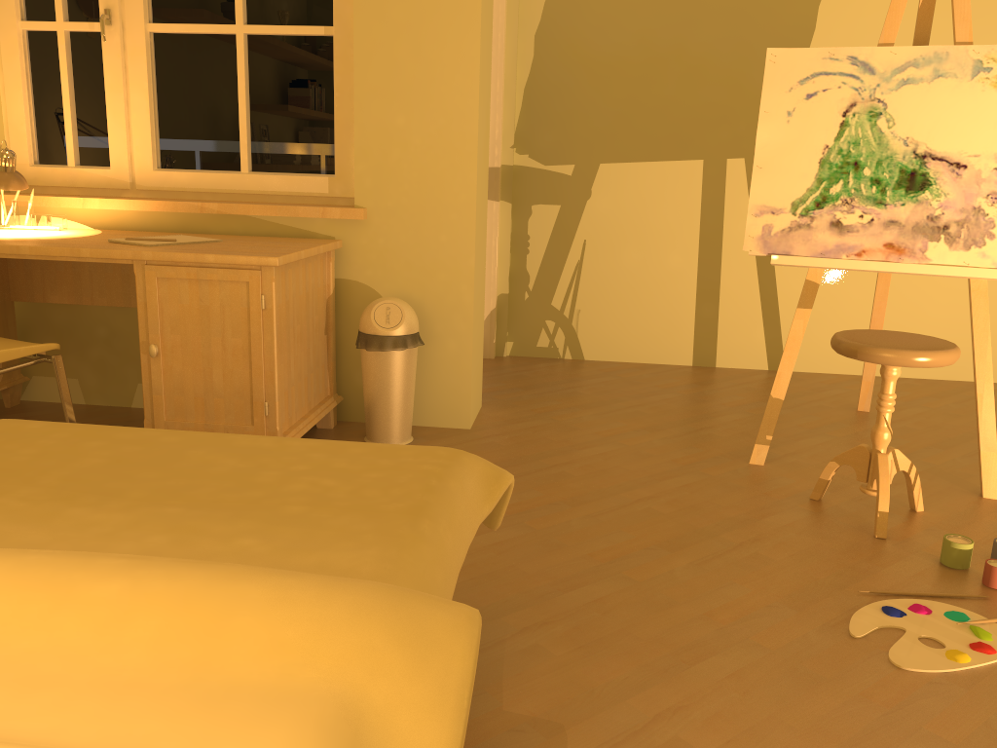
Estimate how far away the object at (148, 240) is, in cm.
287.2
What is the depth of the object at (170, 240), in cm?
293.8
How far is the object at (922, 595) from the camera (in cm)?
214.9
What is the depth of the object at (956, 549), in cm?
232.5
